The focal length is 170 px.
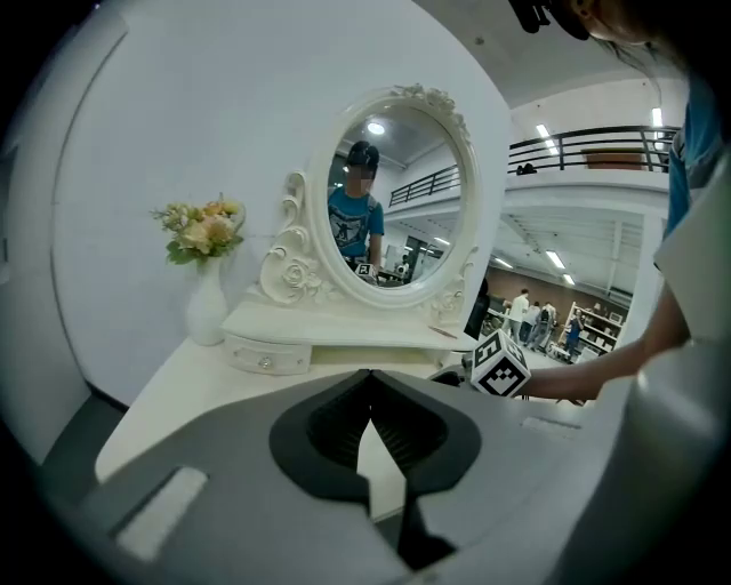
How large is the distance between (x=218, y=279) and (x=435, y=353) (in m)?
0.621

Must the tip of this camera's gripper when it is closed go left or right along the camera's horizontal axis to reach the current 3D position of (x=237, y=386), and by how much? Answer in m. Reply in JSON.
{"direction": "left", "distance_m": 0.247}

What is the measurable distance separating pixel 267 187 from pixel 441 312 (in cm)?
63.8

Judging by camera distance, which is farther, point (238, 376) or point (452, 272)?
point (452, 272)

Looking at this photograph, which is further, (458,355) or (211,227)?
(458,355)

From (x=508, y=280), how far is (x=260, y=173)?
5159 millimetres

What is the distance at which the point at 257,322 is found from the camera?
12.47 inches

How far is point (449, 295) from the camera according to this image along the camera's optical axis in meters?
0.568

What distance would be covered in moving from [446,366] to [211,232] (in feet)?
2.182

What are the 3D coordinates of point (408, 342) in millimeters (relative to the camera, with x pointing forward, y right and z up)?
(429, 104, -134)

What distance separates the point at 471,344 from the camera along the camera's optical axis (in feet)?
1.676

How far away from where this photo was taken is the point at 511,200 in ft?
6.720

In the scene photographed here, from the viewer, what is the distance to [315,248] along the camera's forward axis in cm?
38.8

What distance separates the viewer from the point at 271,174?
0.327m

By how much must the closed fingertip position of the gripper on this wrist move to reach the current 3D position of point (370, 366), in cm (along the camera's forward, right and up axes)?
(32.8, -0.1, -15.0)

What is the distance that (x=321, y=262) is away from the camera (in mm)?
406

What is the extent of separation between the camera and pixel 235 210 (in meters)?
0.297

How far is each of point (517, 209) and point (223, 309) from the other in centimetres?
344.6

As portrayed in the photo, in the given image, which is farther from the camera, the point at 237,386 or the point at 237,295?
the point at 237,295

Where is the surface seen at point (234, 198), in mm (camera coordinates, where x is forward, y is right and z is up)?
(317, -314, 218)

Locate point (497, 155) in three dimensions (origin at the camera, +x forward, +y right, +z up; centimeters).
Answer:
(50.5, 54.0, 56.3)

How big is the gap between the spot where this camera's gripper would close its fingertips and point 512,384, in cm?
21.8

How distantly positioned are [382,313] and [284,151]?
49.9cm

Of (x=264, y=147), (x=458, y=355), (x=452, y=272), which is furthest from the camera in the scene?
(x=452, y=272)

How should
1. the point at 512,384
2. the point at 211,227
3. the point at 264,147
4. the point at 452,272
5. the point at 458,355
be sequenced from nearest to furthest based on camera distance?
the point at 512,384 → the point at 211,227 → the point at 264,147 → the point at 458,355 → the point at 452,272

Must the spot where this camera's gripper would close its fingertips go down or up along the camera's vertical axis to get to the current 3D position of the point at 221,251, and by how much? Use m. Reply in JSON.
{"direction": "up", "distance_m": 0.128}

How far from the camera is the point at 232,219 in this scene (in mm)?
292
